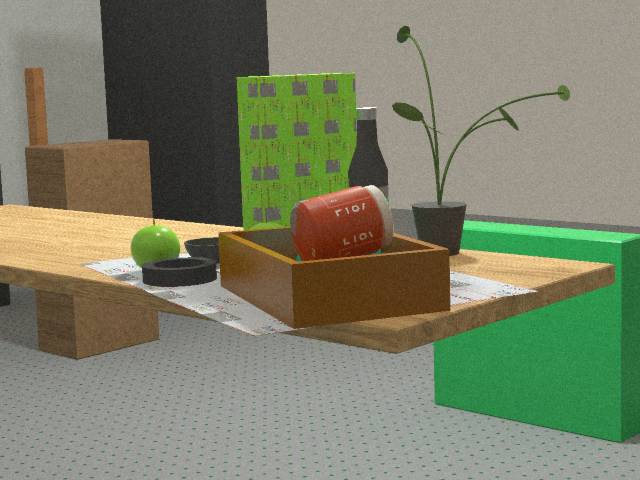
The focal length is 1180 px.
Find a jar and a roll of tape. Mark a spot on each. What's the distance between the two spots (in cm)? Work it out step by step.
Jar: pixel (342, 224), depth ≈ 144.1 cm
Roll of tape: pixel (179, 276), depth ≈ 162.8 cm
Gap in the image plane ≈ 23.2 cm
Depth gap = 162.8 − 144.1 = 18.7 cm
Distance = √(gap in the image plane² + depth gap²) = √(23.2² + 18.7²) = 29.8 cm
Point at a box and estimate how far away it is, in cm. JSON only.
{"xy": [293, 141], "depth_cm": 183.2}
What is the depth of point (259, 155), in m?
1.79
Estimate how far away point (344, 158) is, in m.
1.90
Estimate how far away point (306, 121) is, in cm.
184.5
